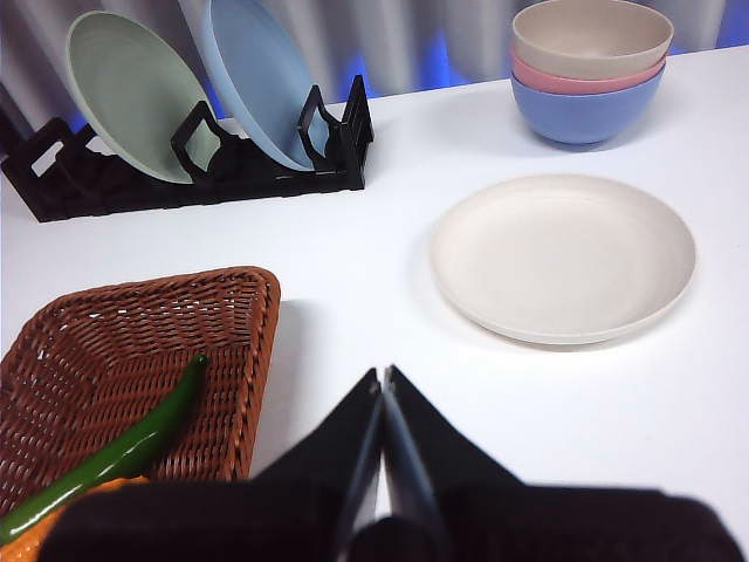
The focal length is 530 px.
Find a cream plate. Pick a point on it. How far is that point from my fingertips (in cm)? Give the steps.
Where the fingertips would meet: pixel (383, 381), depth: about 13.4 cm
Cream plate: pixel (565, 255), depth: about 43.6 cm
Ahead = object depth - fingertip depth = 43.6 - 13.4 = 30.2 cm
Right of the fingertips: about 15.0 cm
Down from the fingertips: about -4.5 cm
Distance = sqrt(ahead^2 + right^2 + down^2) = sqrt(30.2^2 + 15.0^2 + (-4.5)^2) = 34.0 cm
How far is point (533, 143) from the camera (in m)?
0.581
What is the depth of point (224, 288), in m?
0.394
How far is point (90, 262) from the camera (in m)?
0.549
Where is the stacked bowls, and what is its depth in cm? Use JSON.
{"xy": [589, 68], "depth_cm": 46.7}
